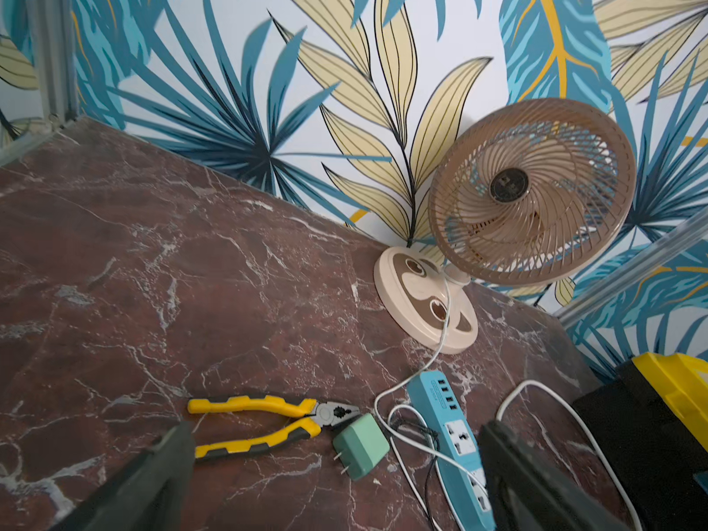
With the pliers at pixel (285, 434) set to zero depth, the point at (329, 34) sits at 15.2 cm.
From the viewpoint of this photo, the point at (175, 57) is 42.4 cm away.
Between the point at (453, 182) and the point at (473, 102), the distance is 16.1 cm.
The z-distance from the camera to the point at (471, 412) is 44.8 cm.
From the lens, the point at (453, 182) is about 45.4 cm away.
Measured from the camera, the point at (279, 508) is 25.3 cm away.
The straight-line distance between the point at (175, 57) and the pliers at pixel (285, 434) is 50.5 cm.
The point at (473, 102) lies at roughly 51.3 cm from the camera.
